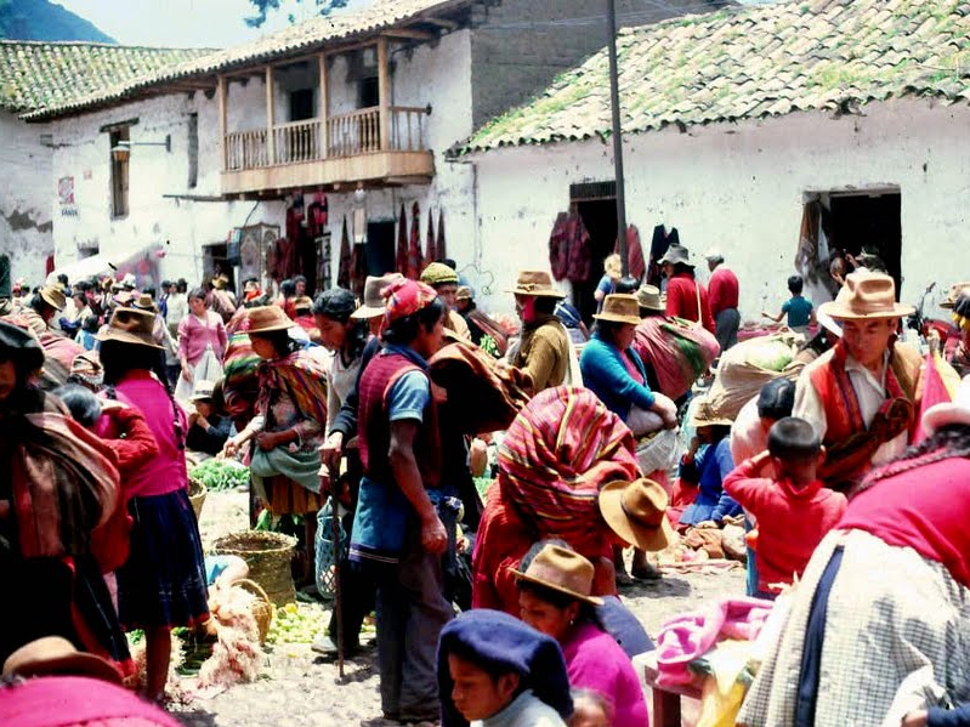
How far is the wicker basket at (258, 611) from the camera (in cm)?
728.5
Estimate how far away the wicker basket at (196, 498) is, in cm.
889.8
